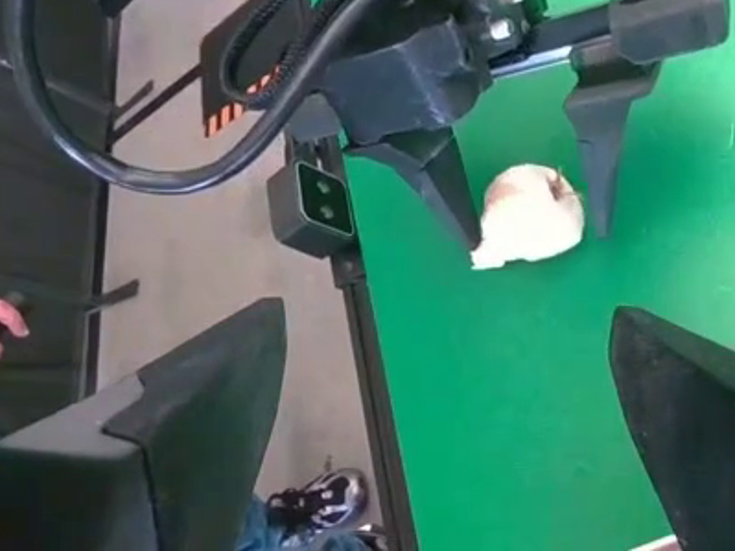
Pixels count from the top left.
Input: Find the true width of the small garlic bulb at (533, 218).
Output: Maybe 1.8 in.
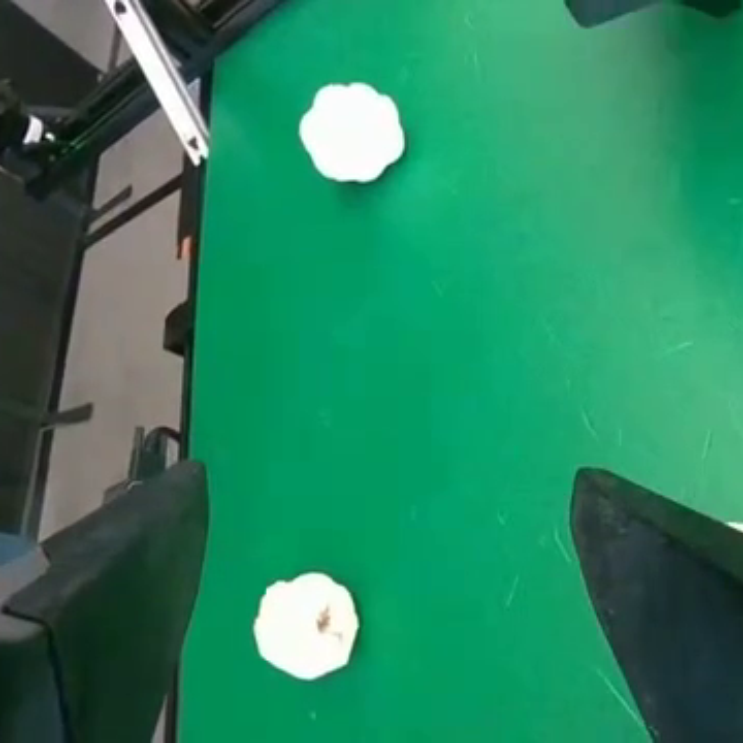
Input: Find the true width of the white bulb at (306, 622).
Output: Maybe 1.8 in.
